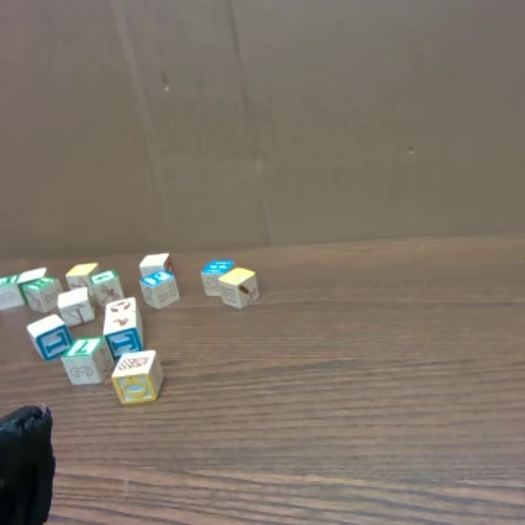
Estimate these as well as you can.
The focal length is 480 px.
* **gripper tip distance to the cube at (x=86, y=359):** 15 in
